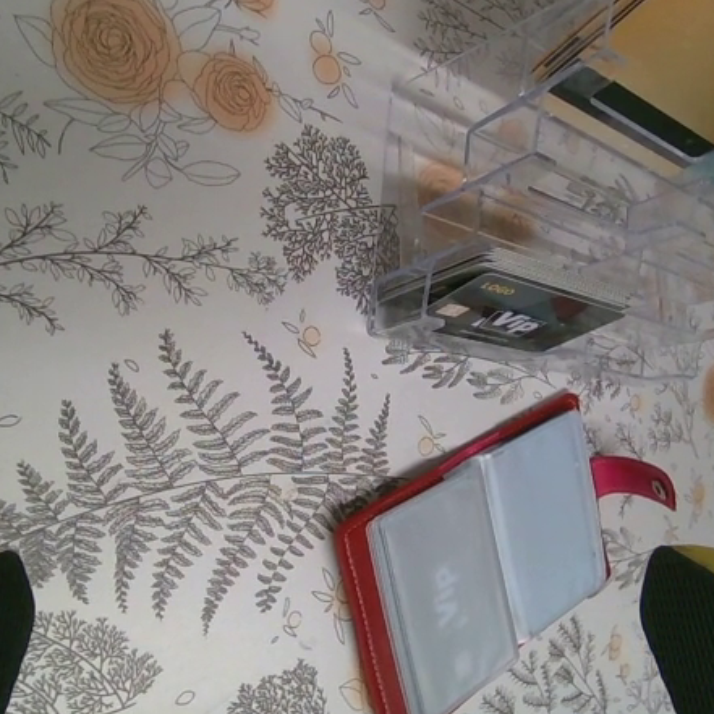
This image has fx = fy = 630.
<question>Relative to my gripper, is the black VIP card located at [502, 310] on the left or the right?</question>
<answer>I'm going with right.</answer>
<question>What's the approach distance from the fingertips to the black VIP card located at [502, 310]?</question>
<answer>155 millimetres.</answer>
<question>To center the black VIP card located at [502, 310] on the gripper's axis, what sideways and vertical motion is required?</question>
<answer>It's 67 millimetres to the right and 21 millimetres down.</answer>
